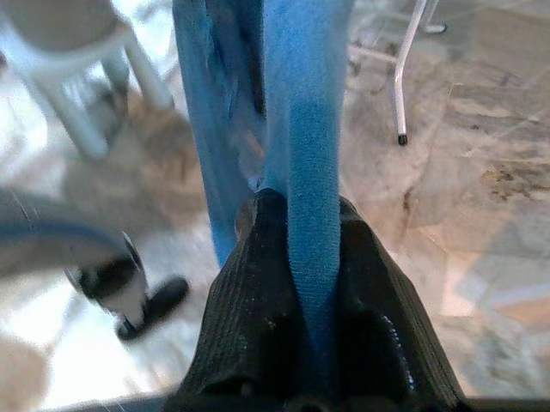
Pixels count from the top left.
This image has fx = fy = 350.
Question: The point at 424,69 to the point at 15,219, how far?
A) 26.6 inches
B) 48.5 inches
Answer: B) 48.5 inches

Question: The point at 424,69 and the point at 420,201: which of them is farther from the lens?
A) the point at 424,69
B) the point at 420,201
Answer: A) the point at 424,69

Question: Say the depth of the point at 366,204.
A) 12.4 inches
B) 21.4 inches
C) 37.1 inches
D) 7.1 inches
Answer: C) 37.1 inches

Question: The point at 113,112 is further than the point at 480,240 by how much?
A) 14.5 inches
B) 21.0 inches
C) 10.0 inches
Answer: C) 10.0 inches

Question: how far away is the point at 37,166 from the camera in this shot
A) 41.8 inches
B) 9.6 inches
C) 87.2 inches
D) 20.0 inches
Answer: A) 41.8 inches

Question: depth from camera for the point at 15,219
A) 26.9 inches
B) 12.9 inches
C) 56.0 inches
Answer: B) 12.9 inches

